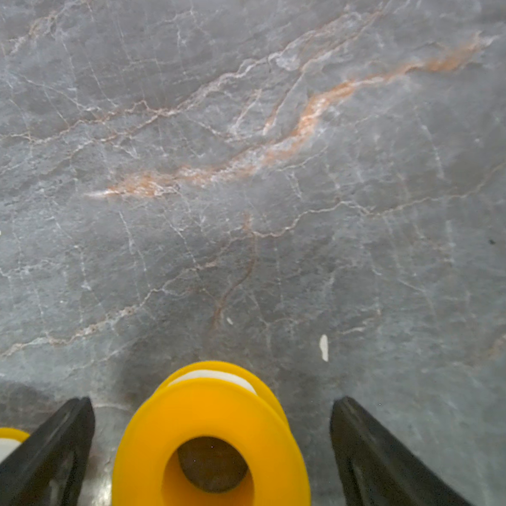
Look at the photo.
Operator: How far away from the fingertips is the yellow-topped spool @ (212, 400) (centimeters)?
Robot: 1.1 cm
